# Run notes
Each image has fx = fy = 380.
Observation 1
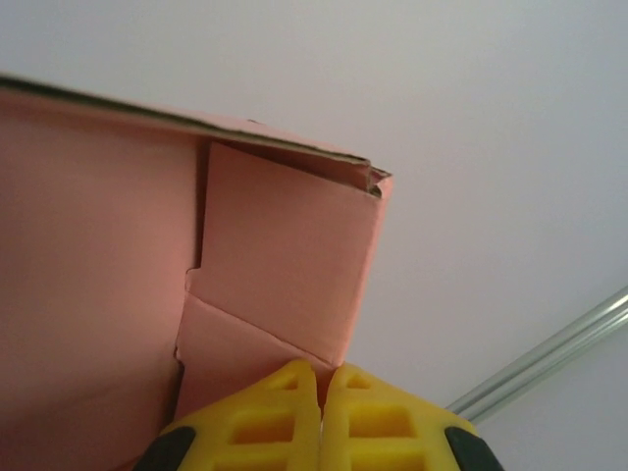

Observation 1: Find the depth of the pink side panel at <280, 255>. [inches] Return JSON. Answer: {"result_in": 3}
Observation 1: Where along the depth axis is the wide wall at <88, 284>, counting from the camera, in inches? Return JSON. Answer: {"result_in": 3}
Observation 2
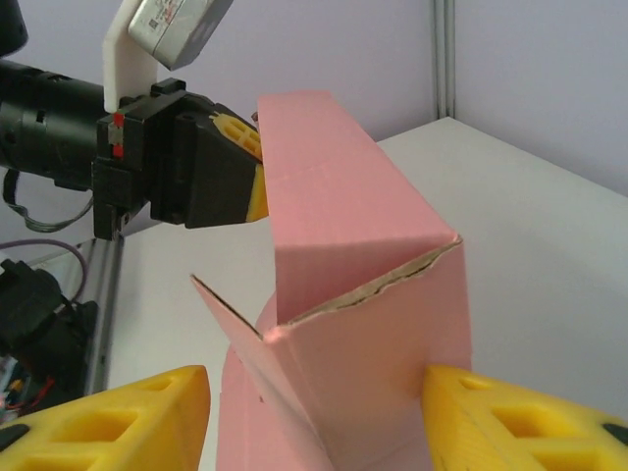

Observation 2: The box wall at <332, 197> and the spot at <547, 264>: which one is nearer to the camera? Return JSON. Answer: {"result": "box wall at <332, 197>"}
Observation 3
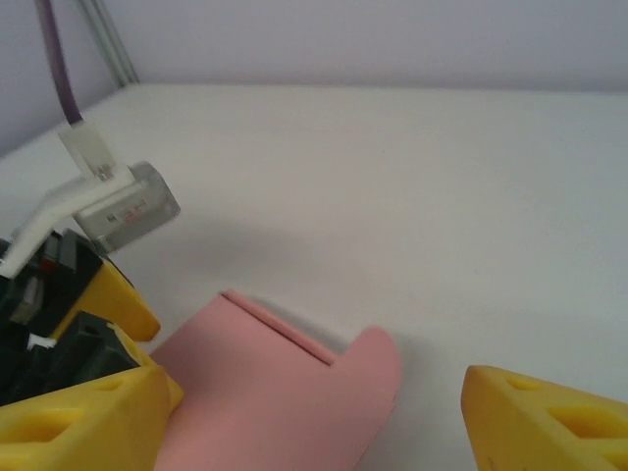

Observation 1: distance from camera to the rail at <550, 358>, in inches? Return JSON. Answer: {"result_in": 23}
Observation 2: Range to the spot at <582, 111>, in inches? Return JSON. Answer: {"result_in": 22}
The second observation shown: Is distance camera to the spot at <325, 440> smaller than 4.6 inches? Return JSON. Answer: {"result": true}
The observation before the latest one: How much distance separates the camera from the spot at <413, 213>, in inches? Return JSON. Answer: {"result_in": 3}
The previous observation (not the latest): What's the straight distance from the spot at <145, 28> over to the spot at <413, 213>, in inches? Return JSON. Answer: {"result_in": 6}
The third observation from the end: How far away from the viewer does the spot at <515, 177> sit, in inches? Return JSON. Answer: {"result_in": 18}
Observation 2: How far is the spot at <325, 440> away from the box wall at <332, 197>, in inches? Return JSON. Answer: {"result_in": 2}
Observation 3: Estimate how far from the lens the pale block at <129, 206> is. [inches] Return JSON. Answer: {"result_in": 7}
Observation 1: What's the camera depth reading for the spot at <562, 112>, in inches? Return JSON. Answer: {"result_in": 17}
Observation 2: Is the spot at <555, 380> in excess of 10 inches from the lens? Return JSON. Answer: {"result": true}
